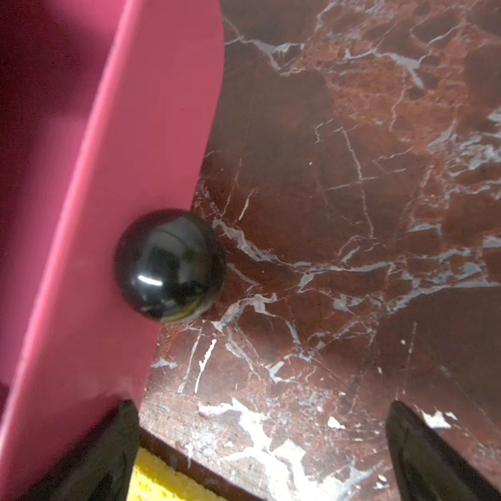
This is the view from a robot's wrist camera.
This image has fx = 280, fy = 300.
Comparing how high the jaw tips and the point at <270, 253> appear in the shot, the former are lower.
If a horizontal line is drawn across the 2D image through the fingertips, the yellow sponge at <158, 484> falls below it.
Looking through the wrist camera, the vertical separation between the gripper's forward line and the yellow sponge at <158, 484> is 8.6 cm down.
